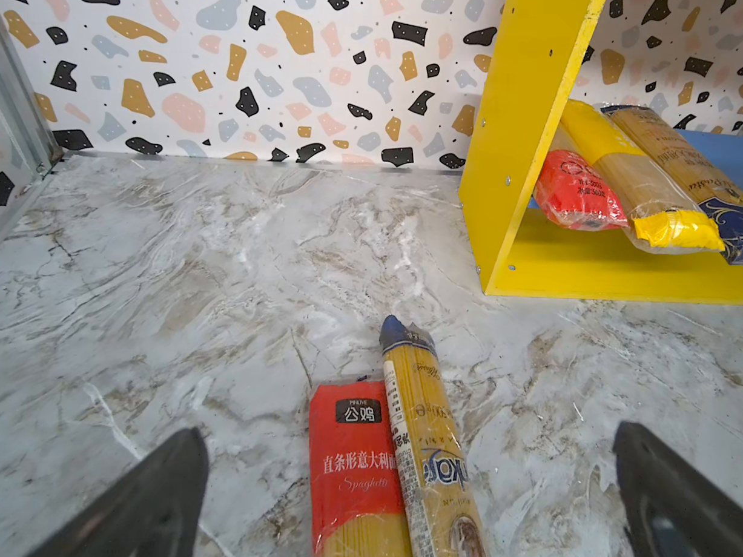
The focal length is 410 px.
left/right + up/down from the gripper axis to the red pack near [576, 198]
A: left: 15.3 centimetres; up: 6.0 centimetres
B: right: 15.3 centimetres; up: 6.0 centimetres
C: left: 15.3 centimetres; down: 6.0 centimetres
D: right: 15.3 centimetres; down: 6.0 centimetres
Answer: D
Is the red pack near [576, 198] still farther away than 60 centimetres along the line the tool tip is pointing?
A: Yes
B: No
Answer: B
